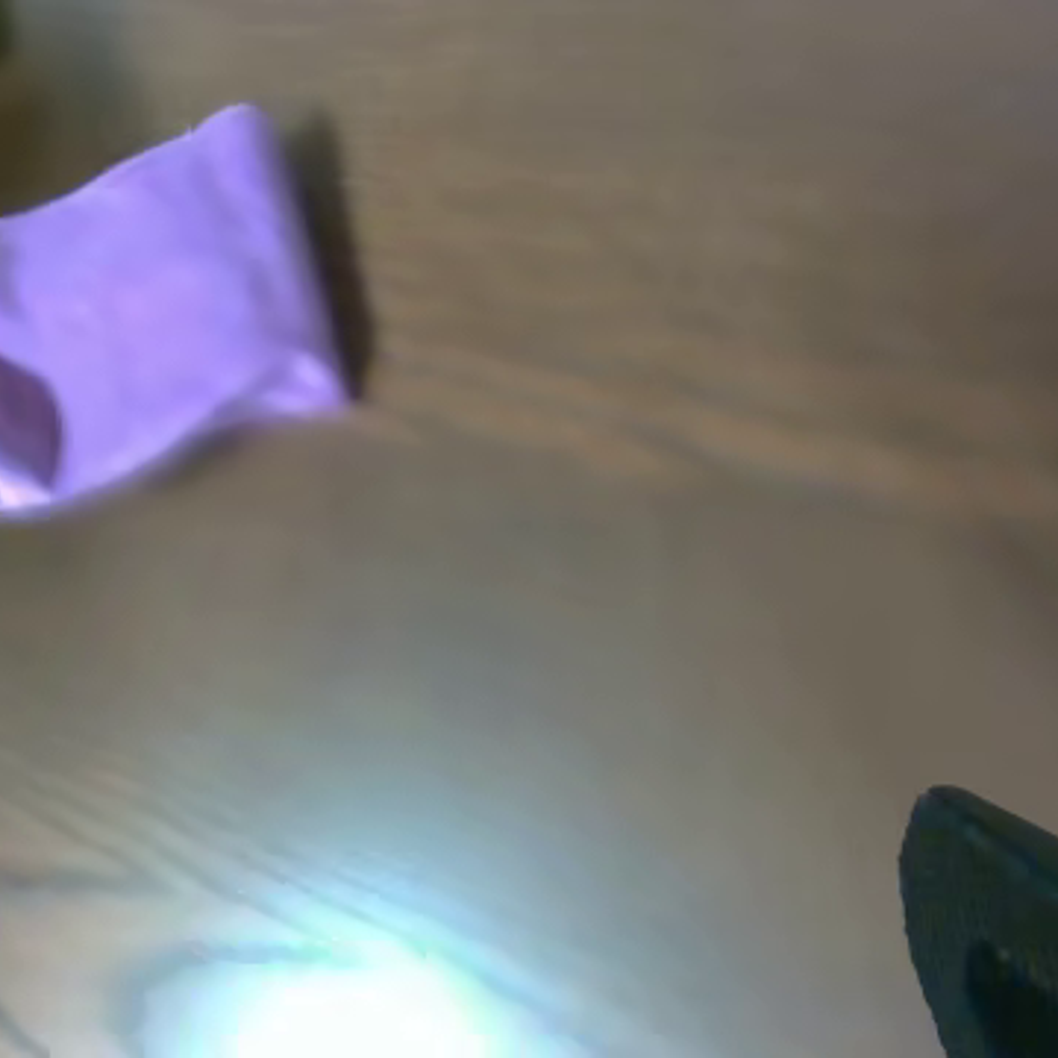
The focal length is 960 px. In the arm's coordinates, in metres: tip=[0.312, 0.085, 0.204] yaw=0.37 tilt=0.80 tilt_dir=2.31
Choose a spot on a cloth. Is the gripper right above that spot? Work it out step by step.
Cloth: pixel (136, 310)
Going straight down, the gripper lands at: (665, 841)
Error right in the image ~ -0.174 m
Error up in the image ~ 0.184 m
Image right, in the arm's axes = (cos(yaw), sin(yaw)) = (cos(0.37), sin(0.37)) = (0.932, 0.362)
Image up, in the arm's axes = (-sin(yaw), cos(yaw)) = (-0.362, 0.932)
Move = error right * image right + error up * image up = -0.174 * (0.932, 0.362) + 0.184 * (-0.362, 0.932) = (-0.229, 0.109) m
Target = tip + move = (0.312, 0.085) + (-0.229, 0.109) = (0.083, 0.194) m
Length of the move = sqrt((-0.229)**2 + 0.109**2) = 0.254 m
Lined up (within 0.02 m)? 0.254 >= 0.02, so no
